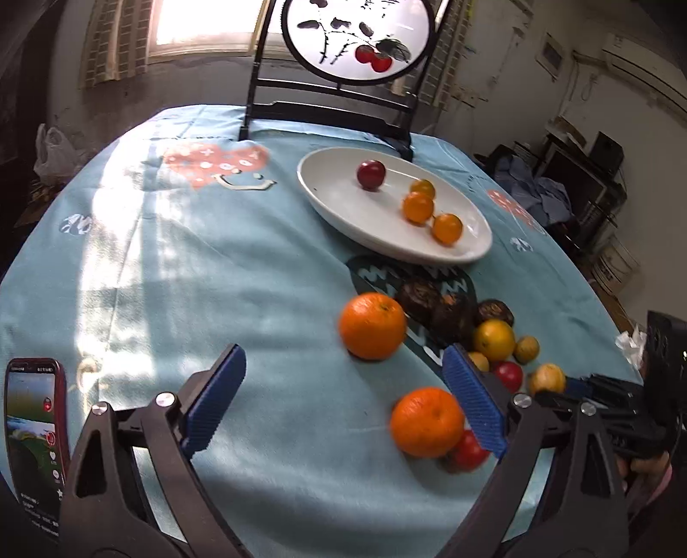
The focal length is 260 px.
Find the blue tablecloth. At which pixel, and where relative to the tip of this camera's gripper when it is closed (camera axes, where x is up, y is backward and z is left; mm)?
[193,279], offset (29, -50, 116)

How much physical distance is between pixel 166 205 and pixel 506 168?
1.368m

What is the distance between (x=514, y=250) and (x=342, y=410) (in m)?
0.353

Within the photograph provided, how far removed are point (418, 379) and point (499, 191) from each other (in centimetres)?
55.0

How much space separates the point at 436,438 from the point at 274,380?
0.101 metres

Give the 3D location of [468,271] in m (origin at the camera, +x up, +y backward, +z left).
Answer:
(0.001, -0.284, -0.146)

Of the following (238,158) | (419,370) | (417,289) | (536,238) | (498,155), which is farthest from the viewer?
(498,155)

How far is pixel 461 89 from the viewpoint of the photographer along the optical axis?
1.005 m

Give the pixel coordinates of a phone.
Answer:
[37,434]

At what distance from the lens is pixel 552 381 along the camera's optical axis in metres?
0.160

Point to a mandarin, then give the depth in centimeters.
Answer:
[427, 423], 12.0 centimeters

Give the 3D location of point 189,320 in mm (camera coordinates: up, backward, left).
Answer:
(-33, -158, 107)

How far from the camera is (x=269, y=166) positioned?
0.335 meters

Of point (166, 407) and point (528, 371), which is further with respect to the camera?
point (528, 371)

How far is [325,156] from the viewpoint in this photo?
0.342 metres

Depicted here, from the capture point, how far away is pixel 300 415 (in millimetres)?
138

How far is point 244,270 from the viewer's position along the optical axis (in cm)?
20.2

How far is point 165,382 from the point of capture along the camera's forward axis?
12.4 cm

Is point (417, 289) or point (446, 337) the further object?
point (417, 289)

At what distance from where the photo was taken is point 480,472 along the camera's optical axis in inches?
4.92
